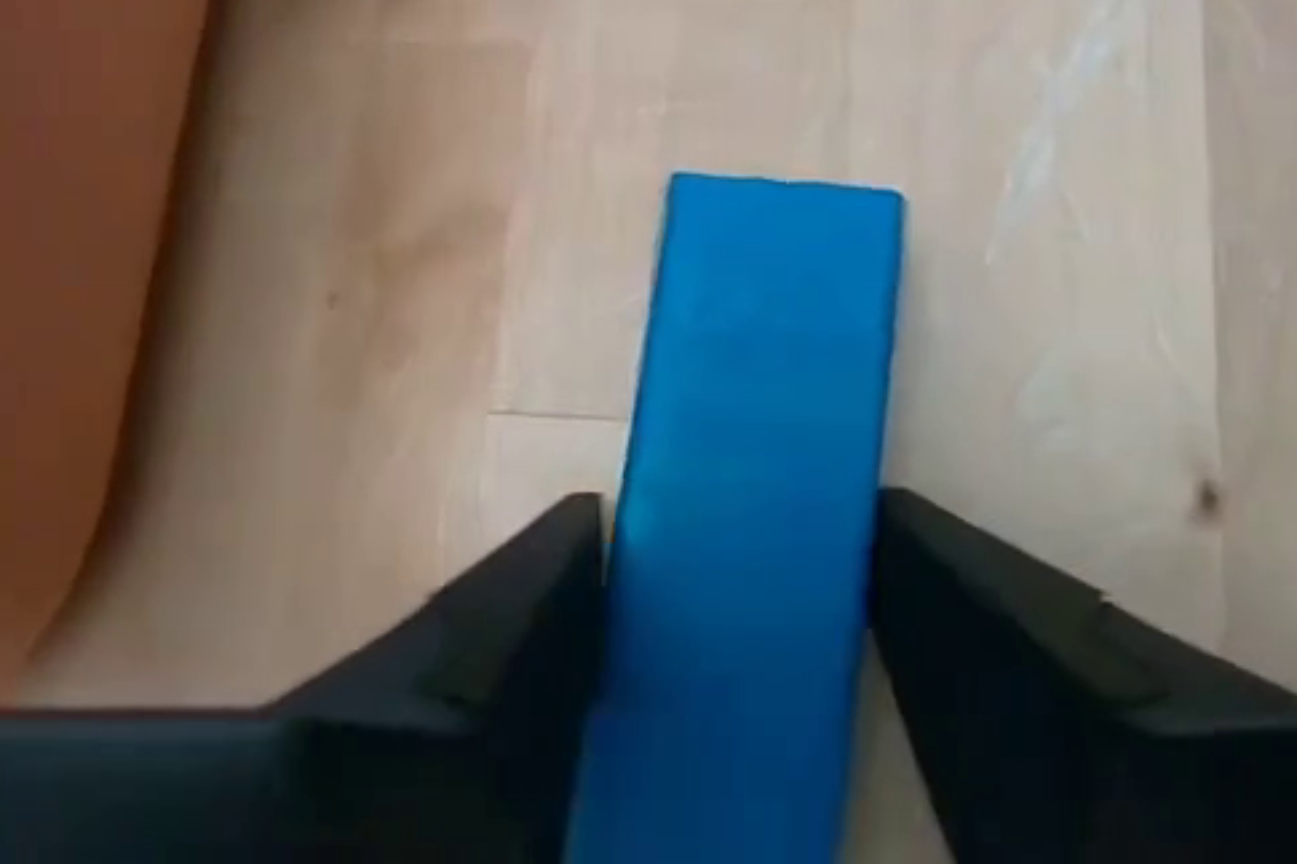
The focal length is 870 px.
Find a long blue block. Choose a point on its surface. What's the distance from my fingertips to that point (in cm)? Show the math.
Where the fingertips would meet: pixel (745, 542), depth ≈ 11.0 cm
Long blue block: pixel (715, 758), depth ≈ 8.4 cm
Forward = object depth - fingertip depth = 8.4 - 11.0 = -2.6 cm
Right of the fingertips ≈ -0.5 cm
Down from the fingertips ≈ 1.6 cm
Distance = √(forward² + right² + down²) = √((-2.6)² + (-0.5)² + 1.6²) = 3.1 cm
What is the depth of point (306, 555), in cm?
10.7
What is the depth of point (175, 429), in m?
0.111
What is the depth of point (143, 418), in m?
0.112
